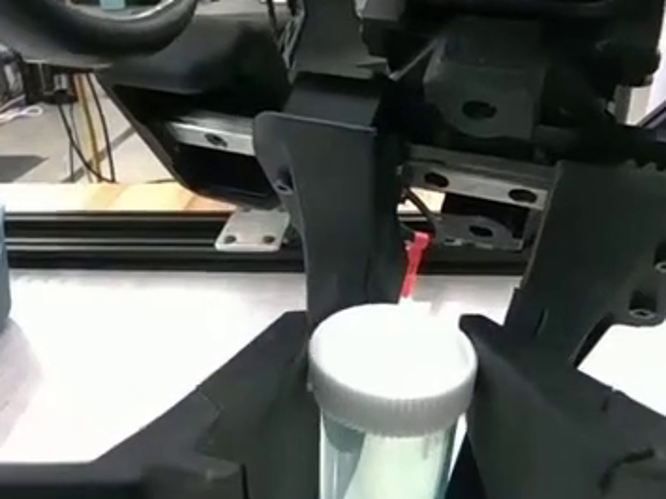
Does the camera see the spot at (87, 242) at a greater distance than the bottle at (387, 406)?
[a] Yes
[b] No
[a] Yes

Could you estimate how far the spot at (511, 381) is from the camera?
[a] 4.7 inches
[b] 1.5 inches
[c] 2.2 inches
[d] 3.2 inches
[d] 3.2 inches

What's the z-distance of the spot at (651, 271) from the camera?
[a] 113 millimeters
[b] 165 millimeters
[a] 113 millimeters

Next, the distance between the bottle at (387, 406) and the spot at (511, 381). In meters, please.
0.017 meters

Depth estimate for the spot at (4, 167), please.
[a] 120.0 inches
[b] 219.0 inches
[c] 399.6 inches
[a] 120.0 inches

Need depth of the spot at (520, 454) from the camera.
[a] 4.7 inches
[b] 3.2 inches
[b] 3.2 inches

